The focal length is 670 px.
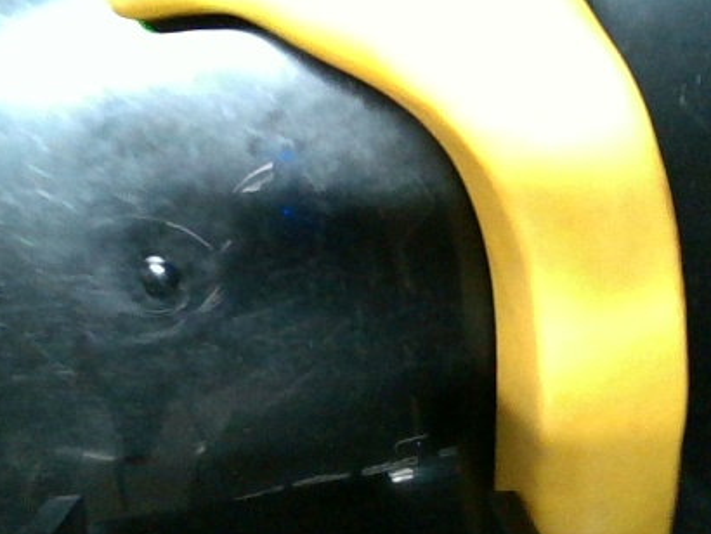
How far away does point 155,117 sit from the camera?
0.151 m

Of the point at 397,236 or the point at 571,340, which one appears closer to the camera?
the point at 571,340

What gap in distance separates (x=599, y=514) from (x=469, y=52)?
0.099 m

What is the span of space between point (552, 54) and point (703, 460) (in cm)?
12.2

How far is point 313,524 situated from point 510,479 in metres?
0.053

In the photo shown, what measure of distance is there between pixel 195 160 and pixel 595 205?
8.7 centimetres

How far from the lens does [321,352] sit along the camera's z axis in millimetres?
166

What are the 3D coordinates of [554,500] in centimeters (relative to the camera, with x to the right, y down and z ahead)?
(4.2, 5.0, 14.5)

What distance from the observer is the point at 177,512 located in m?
0.172

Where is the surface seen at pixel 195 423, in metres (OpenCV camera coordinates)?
(-0.040, 0.039, 0.168)

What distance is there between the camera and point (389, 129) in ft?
0.511

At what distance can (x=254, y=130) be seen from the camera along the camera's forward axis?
153 millimetres

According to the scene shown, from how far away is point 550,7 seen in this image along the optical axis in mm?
117

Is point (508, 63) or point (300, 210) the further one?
point (300, 210)

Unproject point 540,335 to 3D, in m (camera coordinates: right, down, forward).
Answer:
(0.036, 0.013, 0.134)

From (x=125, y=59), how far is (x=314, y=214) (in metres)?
0.055

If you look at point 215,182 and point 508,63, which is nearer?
point 508,63

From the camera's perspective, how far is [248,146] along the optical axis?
0.154 m

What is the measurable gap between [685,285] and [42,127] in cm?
16.0

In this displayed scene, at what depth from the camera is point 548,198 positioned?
12.5 centimetres

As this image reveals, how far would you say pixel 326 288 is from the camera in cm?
16.3
